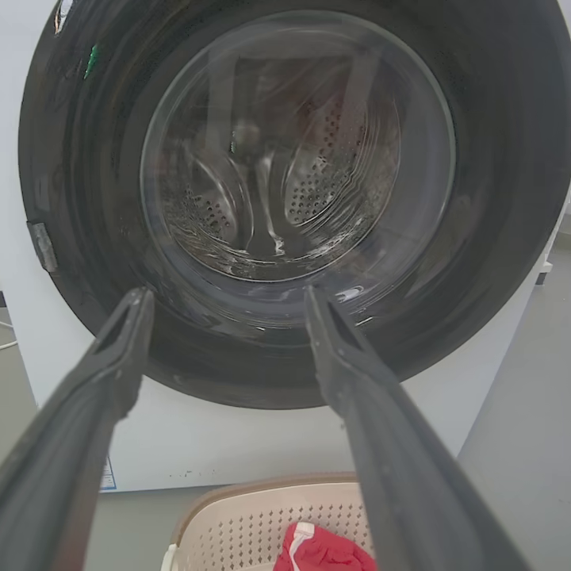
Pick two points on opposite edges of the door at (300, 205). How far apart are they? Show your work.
Physical span ≈ 48.4 cm
Endpoints: (24, 205), (561, 205)
Span in the image = 561 - 24 = 537 px
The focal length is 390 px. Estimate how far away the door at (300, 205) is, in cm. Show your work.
Depth = focal length * physical span / span in the image = 390 * 48.4 / 537 = 35.2 cm
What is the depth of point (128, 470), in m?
0.549
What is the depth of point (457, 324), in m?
0.414
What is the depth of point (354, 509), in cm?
48.8
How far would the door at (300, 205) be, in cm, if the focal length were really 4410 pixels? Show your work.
Depth = focal length * physical span / span in the image = 4410 * 48.4 / 537 = 397.5 cm
